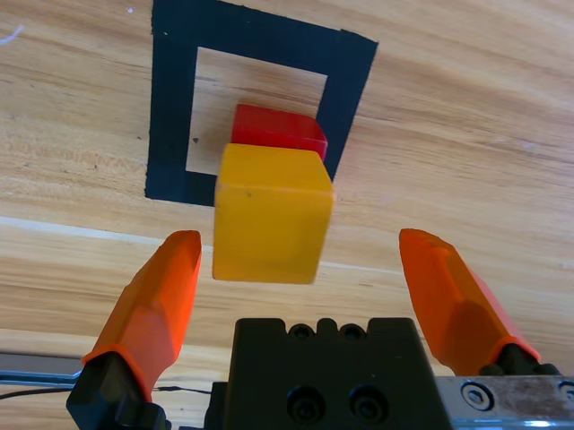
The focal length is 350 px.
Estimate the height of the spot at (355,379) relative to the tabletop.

140 mm.

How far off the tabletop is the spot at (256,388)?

141 mm.

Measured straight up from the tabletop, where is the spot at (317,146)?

39 mm.

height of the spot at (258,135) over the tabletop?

40 mm.

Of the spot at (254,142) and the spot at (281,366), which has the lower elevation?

The spot at (254,142).

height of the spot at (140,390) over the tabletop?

125 mm.

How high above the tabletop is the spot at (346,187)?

0 mm.

